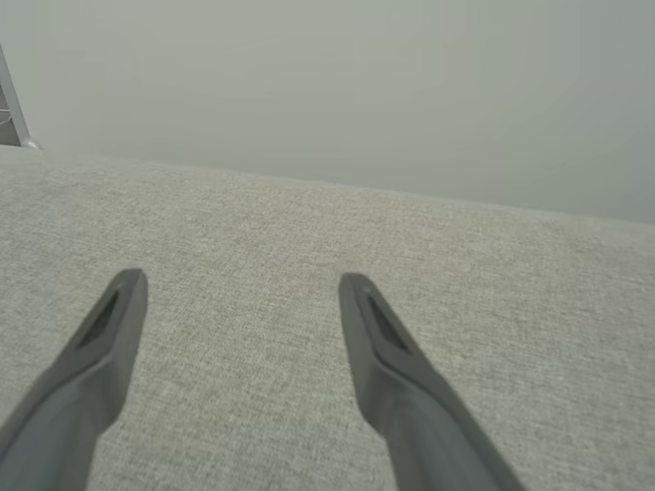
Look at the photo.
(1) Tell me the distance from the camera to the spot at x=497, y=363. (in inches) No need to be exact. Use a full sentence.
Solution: Measured from the camera, the spot at x=497, y=363 is 7 inches away.
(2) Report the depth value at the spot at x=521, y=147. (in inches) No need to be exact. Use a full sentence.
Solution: The spot at x=521, y=147 lies at roughly 17 inches from the camera.
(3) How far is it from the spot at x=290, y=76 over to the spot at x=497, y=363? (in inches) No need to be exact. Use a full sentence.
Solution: The 3D distance between the spot at x=290, y=76 and the spot at x=497, y=363 comes to 15 inches.
